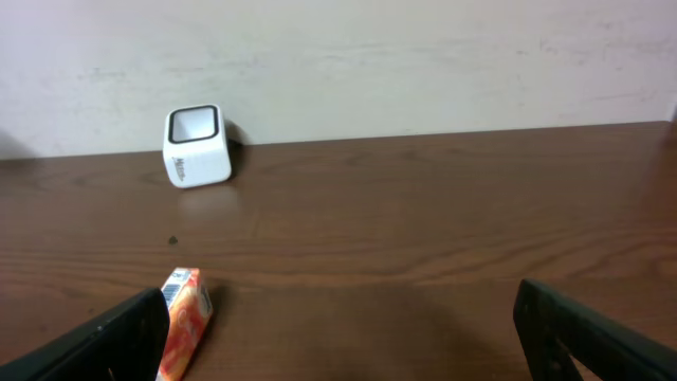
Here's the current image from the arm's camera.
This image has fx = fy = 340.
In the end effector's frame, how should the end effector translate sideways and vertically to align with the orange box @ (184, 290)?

114 mm left, 104 mm down

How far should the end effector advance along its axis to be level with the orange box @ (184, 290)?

129 mm

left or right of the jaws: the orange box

Left

